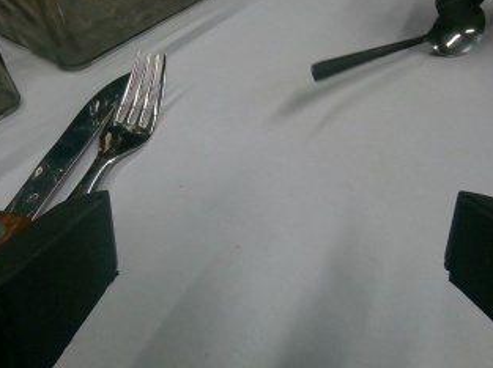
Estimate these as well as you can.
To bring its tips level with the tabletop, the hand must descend 0.04 m.
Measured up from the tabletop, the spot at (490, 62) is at 0.00 m.
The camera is 0.13 m above the tabletop.
